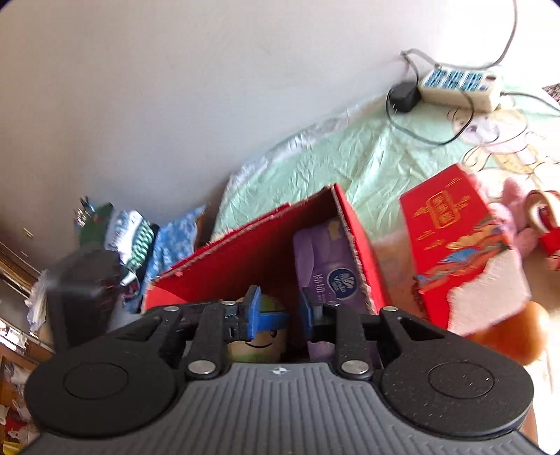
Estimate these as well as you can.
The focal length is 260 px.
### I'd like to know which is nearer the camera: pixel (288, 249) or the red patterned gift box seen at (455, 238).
The red patterned gift box seen at (455, 238) is closest.

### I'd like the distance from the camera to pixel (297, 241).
Somewhere near 24.5 cm.

